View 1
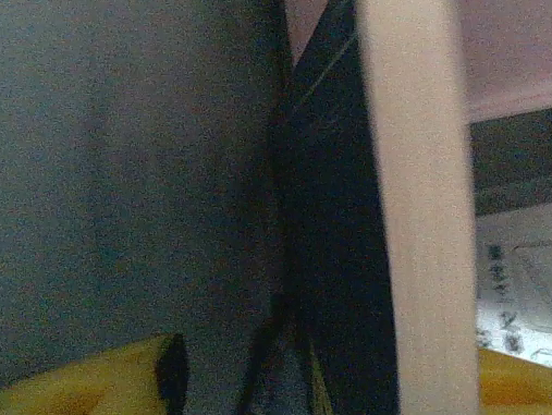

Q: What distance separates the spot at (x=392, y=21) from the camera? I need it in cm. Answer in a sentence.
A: The spot at (x=392, y=21) has a depth from the camera of 4.0 cm.
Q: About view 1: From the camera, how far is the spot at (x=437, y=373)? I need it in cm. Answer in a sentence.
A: The distance between the lens and the spot at (x=437, y=373) is 4.6 cm.
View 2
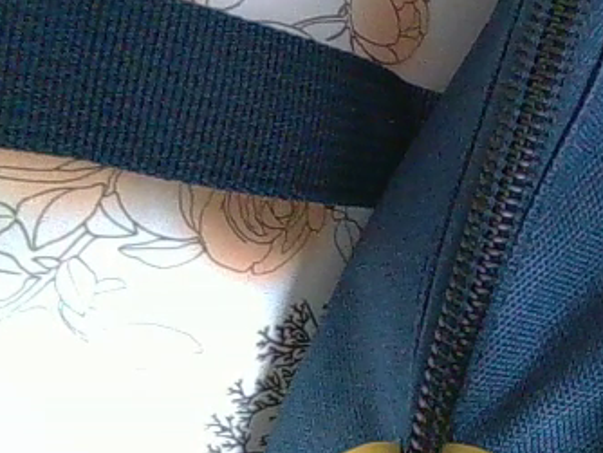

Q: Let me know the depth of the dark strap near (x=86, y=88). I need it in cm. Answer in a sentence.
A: Looking through the camera, the dark strap near (x=86, y=88) is about 9.8 cm away.
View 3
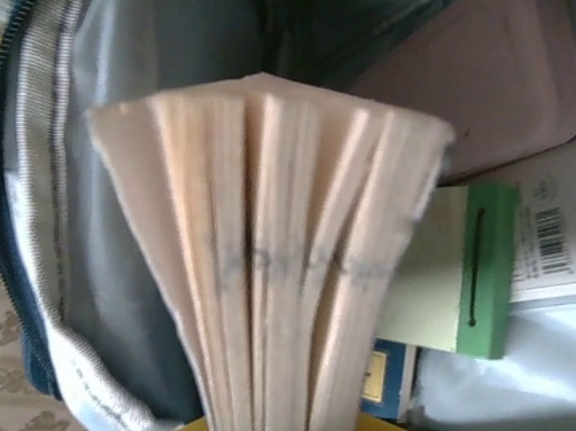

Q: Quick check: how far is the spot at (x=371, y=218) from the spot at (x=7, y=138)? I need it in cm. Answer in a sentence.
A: The distance separating the spot at (x=371, y=218) and the spot at (x=7, y=138) is roughly 10.3 cm.
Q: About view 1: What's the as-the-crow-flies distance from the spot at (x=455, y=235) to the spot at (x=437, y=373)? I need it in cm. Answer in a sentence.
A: Measured in 3D, the distance from the spot at (x=455, y=235) to the spot at (x=437, y=373) is 1.5 cm.
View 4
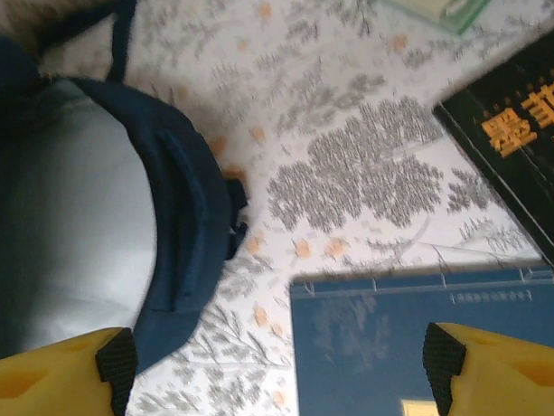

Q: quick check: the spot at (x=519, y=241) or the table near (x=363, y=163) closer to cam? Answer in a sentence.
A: Comparing how far the spot at (x=519, y=241) and the table near (x=363, y=163) are from the camera, the nearer is the spot at (x=519, y=241).
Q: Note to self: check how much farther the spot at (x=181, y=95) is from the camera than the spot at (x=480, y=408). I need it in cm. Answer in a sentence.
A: Relative to the spot at (x=480, y=408), the spot at (x=181, y=95) is further back by 30.7 cm.
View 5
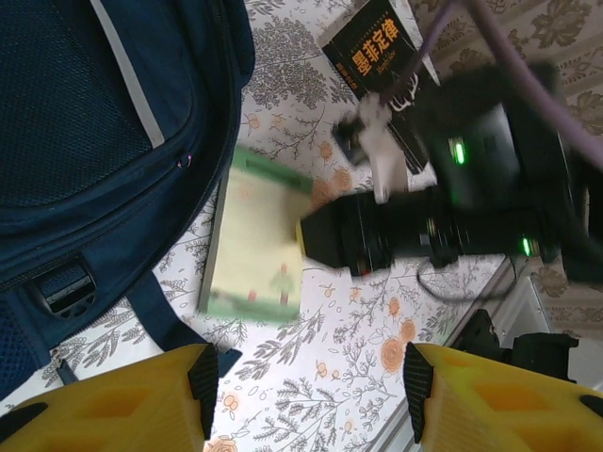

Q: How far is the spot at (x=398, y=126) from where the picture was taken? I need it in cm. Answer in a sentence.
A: The spot at (x=398, y=126) sits 48.4 cm from the camera.
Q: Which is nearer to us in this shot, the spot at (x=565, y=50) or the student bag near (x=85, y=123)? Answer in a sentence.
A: Measured from the camera, the closer of the spot at (x=565, y=50) and the student bag near (x=85, y=123) is the student bag near (x=85, y=123).
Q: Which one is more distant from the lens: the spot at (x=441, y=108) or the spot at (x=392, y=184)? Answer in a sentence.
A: Between the spot at (x=441, y=108) and the spot at (x=392, y=184), the object deeper in the scene is the spot at (x=392, y=184).
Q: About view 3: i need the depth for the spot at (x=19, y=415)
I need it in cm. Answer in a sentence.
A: The distance between the lens and the spot at (x=19, y=415) is 69.7 cm.
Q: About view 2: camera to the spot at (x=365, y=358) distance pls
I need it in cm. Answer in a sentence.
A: Measured from the camera, the spot at (x=365, y=358) is 11.5 cm away.
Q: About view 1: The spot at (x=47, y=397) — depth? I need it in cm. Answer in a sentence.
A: Looking through the camera, the spot at (x=47, y=397) is about 6.9 cm away.
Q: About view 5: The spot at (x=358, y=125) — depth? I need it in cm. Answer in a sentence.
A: The camera's distance to the spot at (x=358, y=125) comes out to 28.3 cm.
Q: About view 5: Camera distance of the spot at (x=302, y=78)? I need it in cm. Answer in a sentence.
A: The range from the camera to the spot at (x=302, y=78) is 41.1 cm.
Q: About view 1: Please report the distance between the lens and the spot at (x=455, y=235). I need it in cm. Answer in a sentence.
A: The depth of the spot at (x=455, y=235) is 4.3 cm.
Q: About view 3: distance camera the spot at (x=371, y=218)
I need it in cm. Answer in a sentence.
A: The spot at (x=371, y=218) has a depth from the camera of 5.6 cm.
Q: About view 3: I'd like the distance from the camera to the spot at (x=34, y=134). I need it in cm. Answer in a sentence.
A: The camera sees the spot at (x=34, y=134) at a depth of 12.3 cm.
